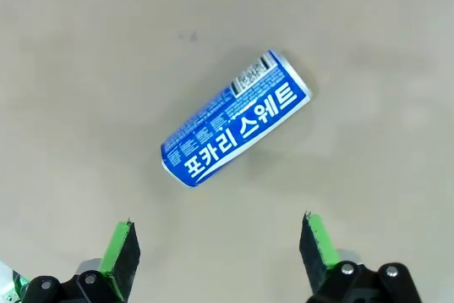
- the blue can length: 0.132 m.
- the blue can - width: 0.048 m.
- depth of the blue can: 0.230 m.
